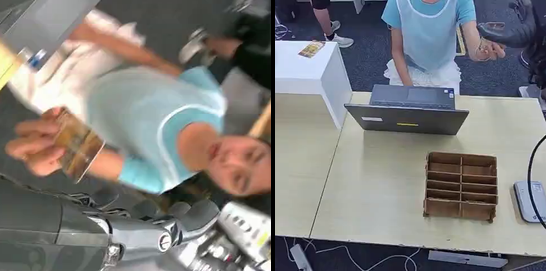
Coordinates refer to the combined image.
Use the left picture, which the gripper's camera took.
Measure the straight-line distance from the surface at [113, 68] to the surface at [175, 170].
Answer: approx. 42.1 centimetres
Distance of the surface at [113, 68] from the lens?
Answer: approx. 95.1 centimetres
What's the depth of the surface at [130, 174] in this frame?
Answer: approx. 75.8 centimetres
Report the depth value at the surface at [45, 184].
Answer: approx. 189.5 centimetres
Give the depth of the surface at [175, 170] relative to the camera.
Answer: approx. 78.9 centimetres
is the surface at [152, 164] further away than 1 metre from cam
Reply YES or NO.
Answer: NO
